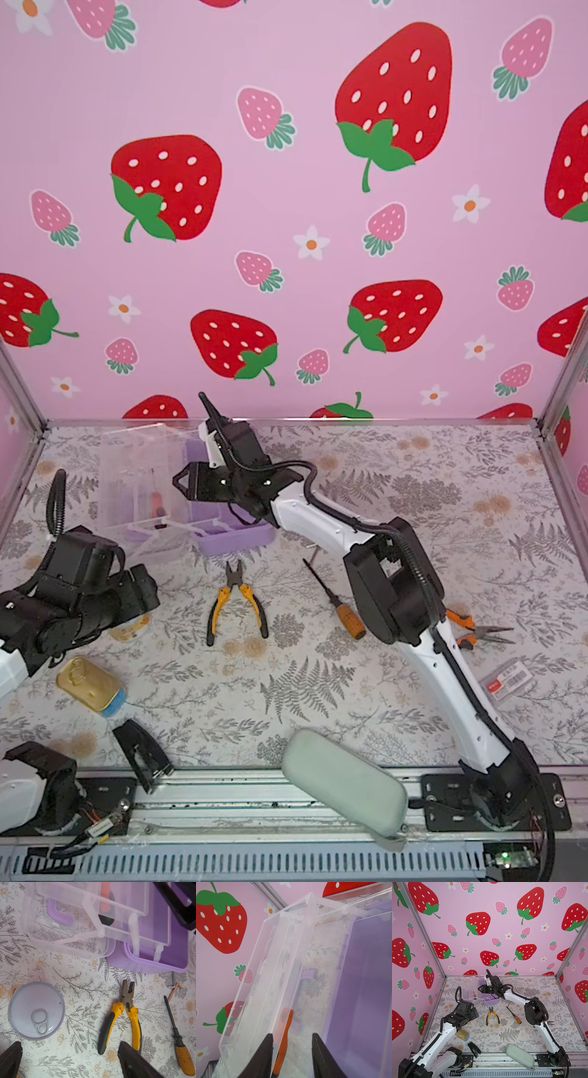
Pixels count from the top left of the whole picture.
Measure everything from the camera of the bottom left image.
camera proximity pixel (169, 890) vs the pliers at pixel (118, 1008) ... Pixel (169, 890).
dist the screwdriver at pixel (178, 1038) to the pliers at pixel (118, 1008) ... 20.0 centimetres.
the screwdriver at pixel (178, 1038) depth estimate ... 33.6 centimetres.
depth reading for the round tin at pixel (36, 1011) ... 13.2 centimetres.
pixel (41, 1008) distance from lens ... 13.6 centimetres.
